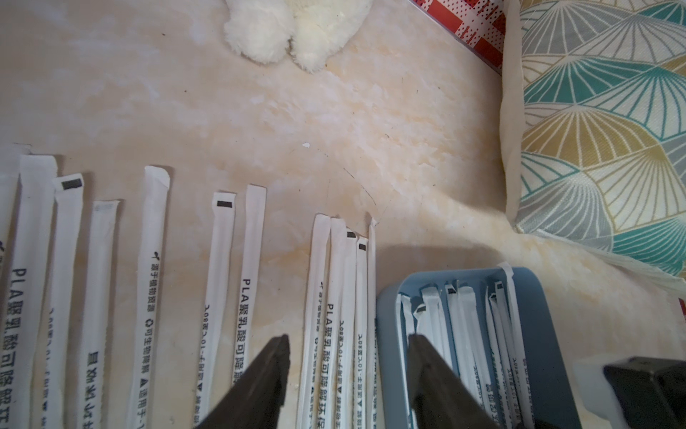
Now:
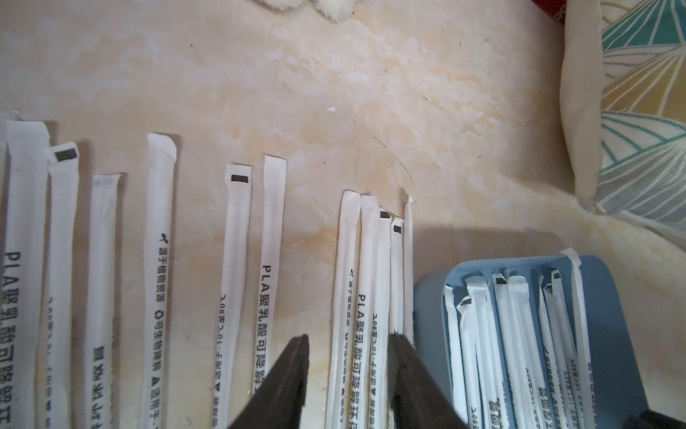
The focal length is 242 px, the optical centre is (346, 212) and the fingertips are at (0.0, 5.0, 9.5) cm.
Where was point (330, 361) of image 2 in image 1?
[302, 364]
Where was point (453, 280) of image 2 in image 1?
[412, 291]
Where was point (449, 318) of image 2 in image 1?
[406, 324]
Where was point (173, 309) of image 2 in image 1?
[161, 318]
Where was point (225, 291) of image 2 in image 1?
[209, 301]
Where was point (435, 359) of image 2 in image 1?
[392, 360]
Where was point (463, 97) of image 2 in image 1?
[419, 135]
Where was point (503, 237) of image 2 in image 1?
[454, 253]
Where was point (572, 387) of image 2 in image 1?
[515, 384]
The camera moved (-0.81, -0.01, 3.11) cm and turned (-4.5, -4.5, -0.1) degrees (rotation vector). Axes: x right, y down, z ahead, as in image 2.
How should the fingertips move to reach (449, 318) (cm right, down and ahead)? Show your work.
Same point in image 1: (406, 324)
Lens distortion: small
Without the rotation = (406, 324) rotated by (4.5, 4.5, 0.1) degrees = (424, 304)
Shift in x = 424 - 449 = -25 px
Pixels from centre = 424 - 346 = 78 px
Depth = (focal length · move right - pixels from centre · move ahead) / shift = (242 · (-0.81) - 78 · 3.11) / (-25) = (-196.02 - 242.58) / (-25) = -438.6 / (-25) = 17.5 cm
Right of the camera ≈ 7.5 cm
Down from the camera ≈ 7.3 cm
Offset = (right, down, depth) - fingertips = (7.5, 7.3, 17.5) - (0.0, 5.0, 9.5) = (7.5, 2.3, 8.0) cm
If I closed now, would that point be between the fingertips? no
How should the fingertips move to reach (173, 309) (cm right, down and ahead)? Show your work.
Same point in image 1: (161, 318)
Lens distortion: small
Without the rotation = (161, 318) rotated by (4.5, 4.5, 0.1) degrees = (194, 291)
Shift in x = 194 - 173 = 21 px
Pixels from centre = 194 - 346 = -152 px
Depth = (focal length · move right - pixels from centre · move ahead) / shift = (242 · (-0.81) - (-152) · 3.11) / 21 = (-196.02 - (-472.72)) / 21 = 276.7 / 21 = 13.2 cm
Right of the camera ≈ -9.5 cm
Down from the camera ≈ 5.0 cm
Offset = (right, down, depth) - fingertips = (-9.5, 5.0, 13.2) - (0.0, 5.0, 9.5) = (-9.5, 0.0, 3.7) cm
If I closed now, would that point be between the fingertips? no
